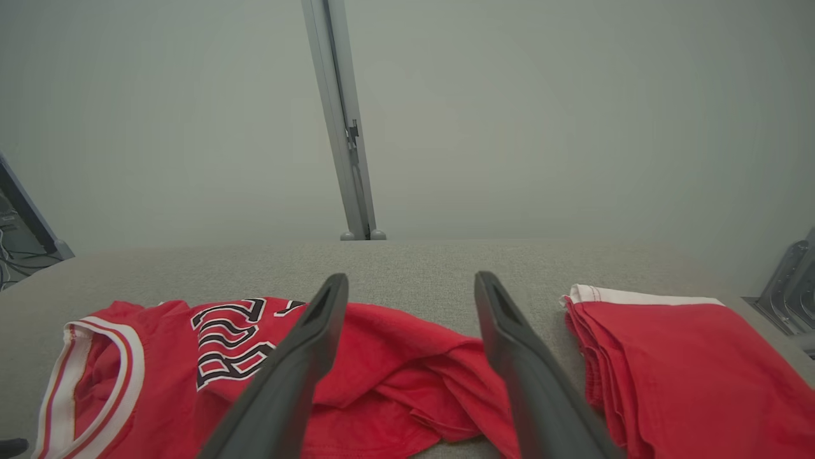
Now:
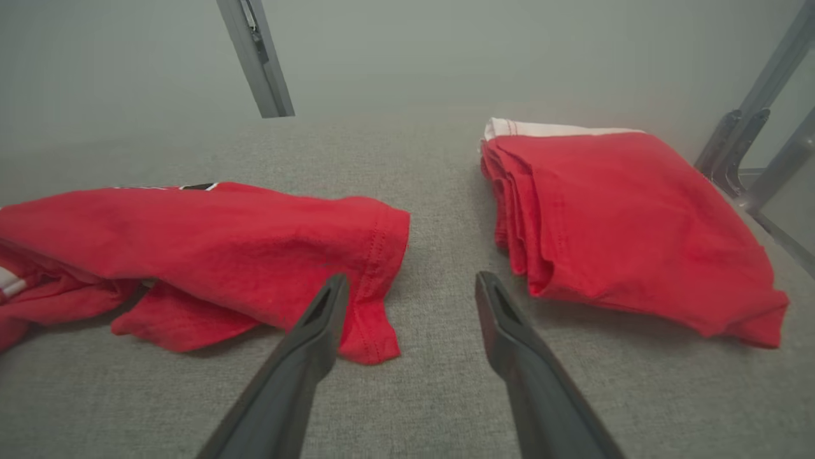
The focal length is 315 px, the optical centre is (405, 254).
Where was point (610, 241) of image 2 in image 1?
[700, 424]
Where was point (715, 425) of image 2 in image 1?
out of view
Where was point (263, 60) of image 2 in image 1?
[357, 185]
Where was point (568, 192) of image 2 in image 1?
[657, 371]
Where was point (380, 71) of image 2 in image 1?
[452, 197]
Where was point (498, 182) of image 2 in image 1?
[590, 350]
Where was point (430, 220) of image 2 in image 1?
hidden
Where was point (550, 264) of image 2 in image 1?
[650, 446]
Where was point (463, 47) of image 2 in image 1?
[527, 182]
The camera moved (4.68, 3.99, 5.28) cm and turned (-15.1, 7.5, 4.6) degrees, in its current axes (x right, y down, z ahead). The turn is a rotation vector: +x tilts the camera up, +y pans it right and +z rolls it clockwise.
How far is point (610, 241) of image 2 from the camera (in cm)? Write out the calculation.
In image 1: (700, 424)
Lens distortion: too large to triangulate
Depth ≈ 15.5 cm
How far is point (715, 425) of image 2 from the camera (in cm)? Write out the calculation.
In image 1: out of view, so can't triangulate
Depth ≈ 13.6 cm
